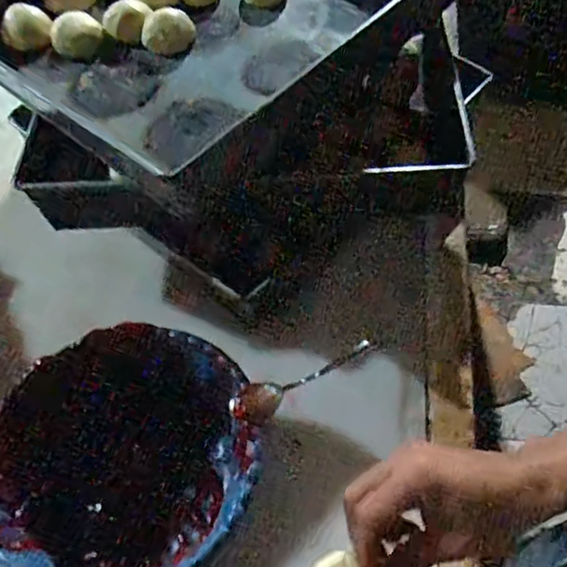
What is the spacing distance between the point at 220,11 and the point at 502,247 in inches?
48.30

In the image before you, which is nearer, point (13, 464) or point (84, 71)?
point (13, 464)

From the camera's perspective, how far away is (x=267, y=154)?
0.555 meters

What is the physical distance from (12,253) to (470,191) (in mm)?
1372

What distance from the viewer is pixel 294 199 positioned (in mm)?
576

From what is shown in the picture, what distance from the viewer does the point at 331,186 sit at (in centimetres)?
58.6

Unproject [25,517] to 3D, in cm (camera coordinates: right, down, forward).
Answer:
(-19.2, 17.6, 45.2)

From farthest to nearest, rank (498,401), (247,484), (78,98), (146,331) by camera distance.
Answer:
(498,401) > (78,98) > (146,331) > (247,484)

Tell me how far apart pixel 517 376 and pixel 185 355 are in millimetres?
1174

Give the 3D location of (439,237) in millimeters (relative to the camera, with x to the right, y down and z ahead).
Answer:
(172, -50, 632)

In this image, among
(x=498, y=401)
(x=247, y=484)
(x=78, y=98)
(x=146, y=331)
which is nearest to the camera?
(x=247, y=484)

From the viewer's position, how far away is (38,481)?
18.47 inches

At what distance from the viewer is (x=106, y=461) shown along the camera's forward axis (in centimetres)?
48.7

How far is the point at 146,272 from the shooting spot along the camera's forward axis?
603mm

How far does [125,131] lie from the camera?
0.573m

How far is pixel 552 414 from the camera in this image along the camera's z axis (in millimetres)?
1375

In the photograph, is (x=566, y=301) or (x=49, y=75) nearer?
(x=49, y=75)

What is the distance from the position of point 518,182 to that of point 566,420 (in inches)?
28.57

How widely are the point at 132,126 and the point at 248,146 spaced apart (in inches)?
4.54

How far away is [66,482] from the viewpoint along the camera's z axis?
47.3cm

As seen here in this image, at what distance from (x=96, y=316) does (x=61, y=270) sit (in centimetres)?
6.7

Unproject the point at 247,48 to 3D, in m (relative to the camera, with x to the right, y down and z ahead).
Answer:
(-0.035, -0.240, 0.621)

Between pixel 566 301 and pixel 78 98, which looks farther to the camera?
pixel 566 301
